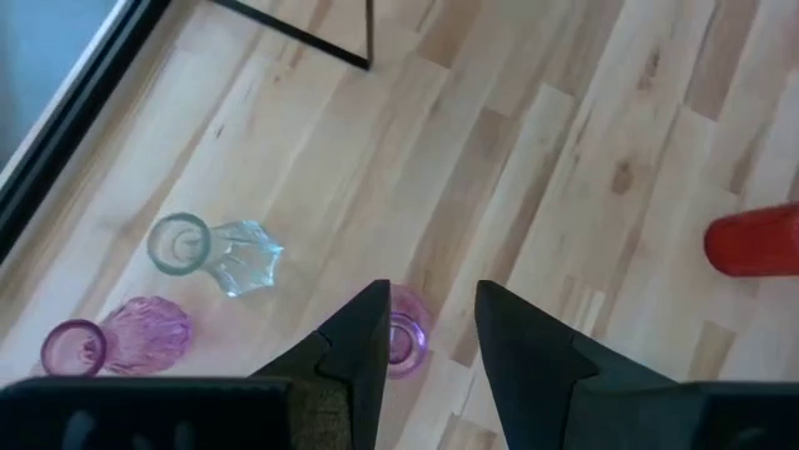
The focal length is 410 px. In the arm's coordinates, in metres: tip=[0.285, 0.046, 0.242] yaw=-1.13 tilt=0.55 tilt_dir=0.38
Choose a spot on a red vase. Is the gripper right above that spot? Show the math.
Red vase: at (750, 238)
Where the gripper would land: (404, 308)
Offset right in the image ≈ 0.289 m
Offset up in the image ≈ 0.056 m
Image right, in the arm's axes = (cos(yaw), sin(yaw)) = (cos(-1.13), sin(-1.13)) = (0.427, -0.904)
Image up, in the arm's axes = (-sin(yaw), cos(yaw)) = (0.904, 0.427)
Move = offset right * image right + offset up * image up = 0.289 * (0.427, -0.904) + 0.056 * (0.904, 0.427) = (0.174, -0.237) m
Goal = tip + move = (0.285, 0.046) + (0.174, -0.237) = (0.459, -0.191) m
Length of the move = sqrt(0.174^2 + (-0.237)^2) = 0.294 m
Lined up (within 0.02 m)? 0.294 >= 0.02, so no
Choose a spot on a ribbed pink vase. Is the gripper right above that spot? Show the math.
Ribbed pink vase: at (137, 343)
Where the gripper would land: (404, 308)
Offset right in the image ≈ -0.189 m
Offset up in the image ≈ -0.026 m
Image right, in the arm's axes = (cos(yaw), sin(yaw)) = (cos(-1.13), sin(-1.13)) = (0.427, -0.904)
Image up, in the arm's axes = (-sin(yaw), cos(yaw)) = (0.904, 0.427)
Move = offset right * image right + offset up * image up = -0.189 * (0.427, -0.904) + (-0.026) * (0.904, 0.427) = (-0.104, 0.160) m
Goal = tip + move = (0.285, 0.046) + (-0.104, 0.160) = (0.181, 0.206) m
Length of the move = sqrt((-0.104)^2 + 0.160^2) = 0.191 m
Lined up (within 0.02 m)? 0.191 >= 0.02, so no
